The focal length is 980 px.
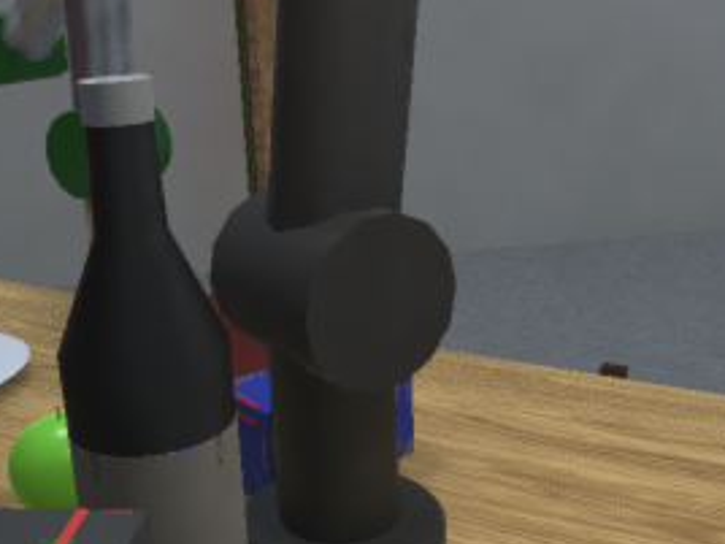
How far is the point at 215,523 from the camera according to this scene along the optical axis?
1.386 ft

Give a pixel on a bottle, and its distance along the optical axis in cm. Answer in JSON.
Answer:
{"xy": [160, 412], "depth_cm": 39.5}

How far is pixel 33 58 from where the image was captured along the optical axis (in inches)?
42.65

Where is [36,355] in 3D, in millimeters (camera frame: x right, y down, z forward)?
(-321, 82, 935)

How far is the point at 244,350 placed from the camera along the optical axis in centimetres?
78.5

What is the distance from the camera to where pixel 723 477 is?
67.4 cm

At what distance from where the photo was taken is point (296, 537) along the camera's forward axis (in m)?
0.548

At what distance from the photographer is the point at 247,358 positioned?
78.7cm

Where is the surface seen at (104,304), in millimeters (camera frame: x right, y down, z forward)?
(-106, 13, 393)

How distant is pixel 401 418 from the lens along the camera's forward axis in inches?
27.69

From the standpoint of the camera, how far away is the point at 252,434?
25.14 inches
